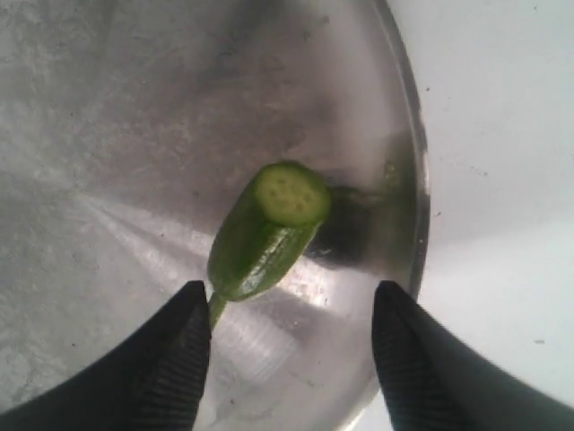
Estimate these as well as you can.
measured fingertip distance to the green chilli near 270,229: 1.1in
